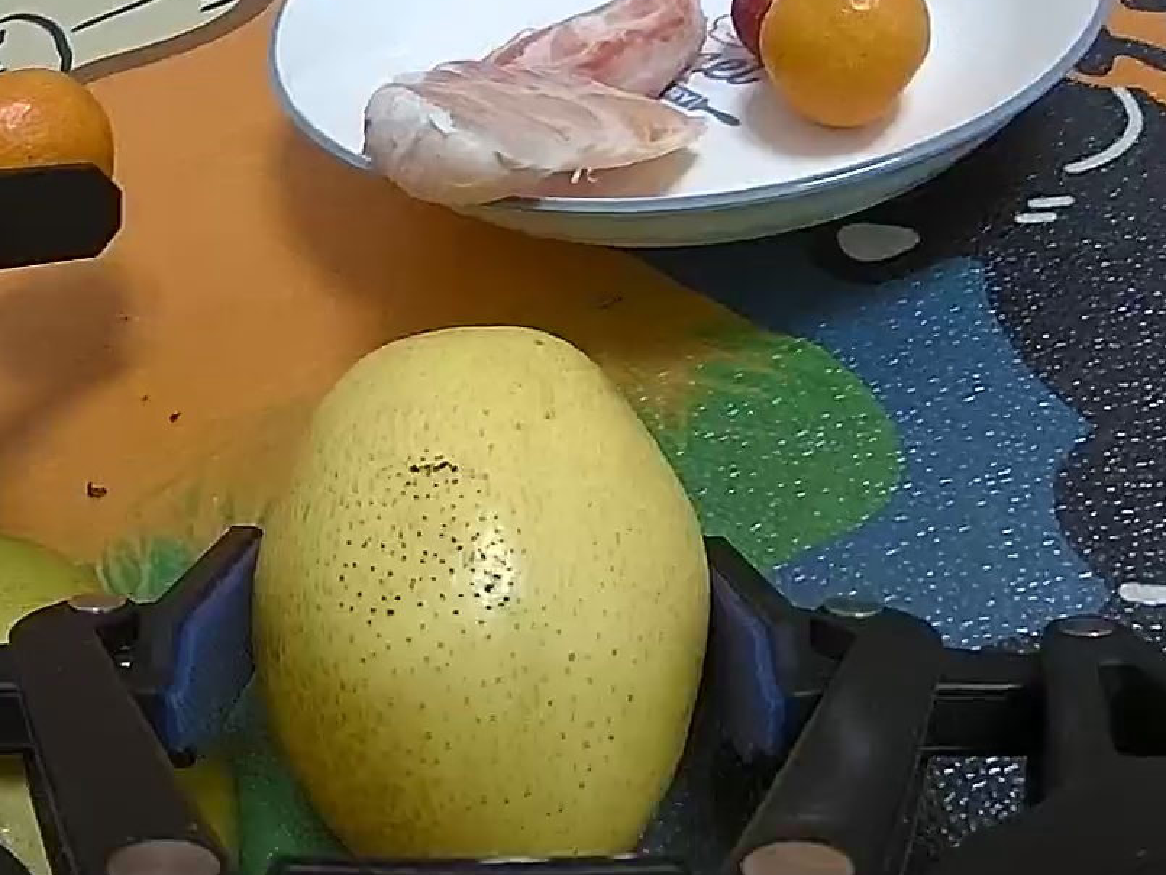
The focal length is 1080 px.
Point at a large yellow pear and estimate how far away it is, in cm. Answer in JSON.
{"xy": [480, 625], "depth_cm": 10.3}
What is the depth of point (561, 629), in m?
0.103
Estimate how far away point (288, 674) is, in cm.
11.0
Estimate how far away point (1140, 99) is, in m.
0.229
